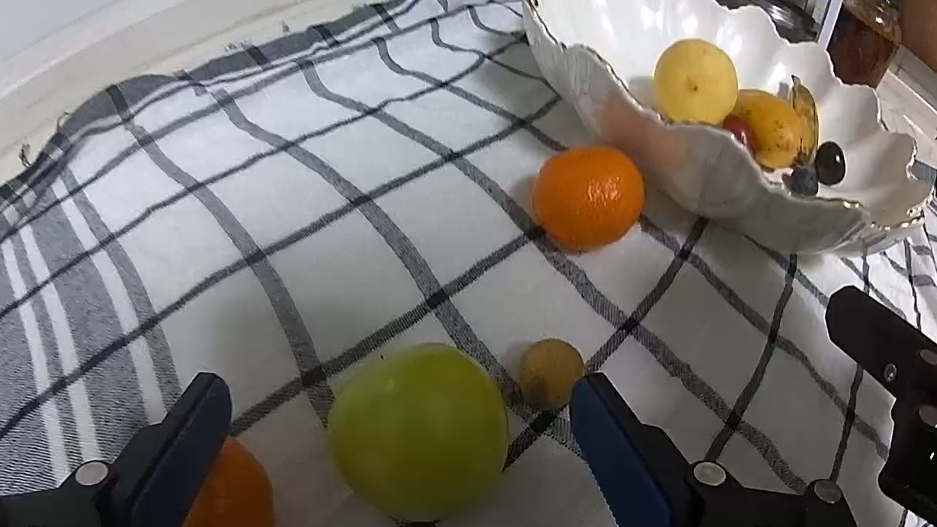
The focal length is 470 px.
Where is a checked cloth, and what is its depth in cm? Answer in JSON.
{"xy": [254, 205], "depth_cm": 21.4}
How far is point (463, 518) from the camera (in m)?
0.125
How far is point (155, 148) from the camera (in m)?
0.247
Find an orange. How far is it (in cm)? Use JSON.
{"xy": [227, 518], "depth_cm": 9.8}
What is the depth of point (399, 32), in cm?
33.0
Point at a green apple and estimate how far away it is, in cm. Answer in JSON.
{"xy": [418, 430], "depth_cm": 10.4}
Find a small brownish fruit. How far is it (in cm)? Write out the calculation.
Pixel: (551, 373)
Edges: (527, 403), (565, 340)
Size in the image = √((565 − 527)² + (403 − 340)²) = 74 px
Physical size ≈ 2.3 cm
Depth = focal length × physical size ÷ size in the image = 470 × 2.3 ÷ 74 = 14.6 cm
